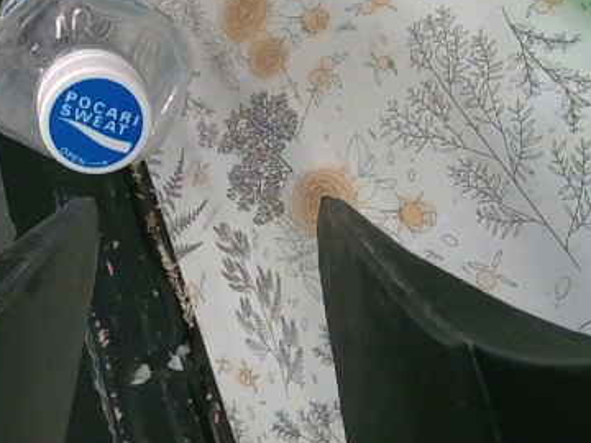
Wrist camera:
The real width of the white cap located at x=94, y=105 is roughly 2.8 centimetres.
